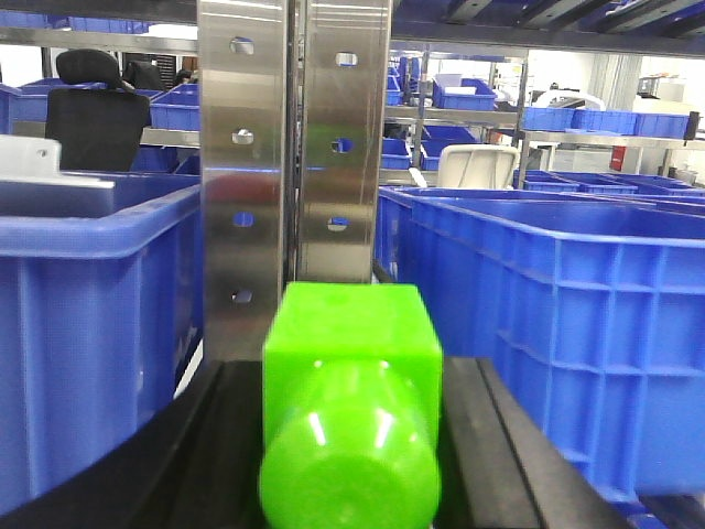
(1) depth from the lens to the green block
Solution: About 7.9 centimetres.
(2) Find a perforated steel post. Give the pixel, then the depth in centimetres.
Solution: (325,182), 31.5 centimetres
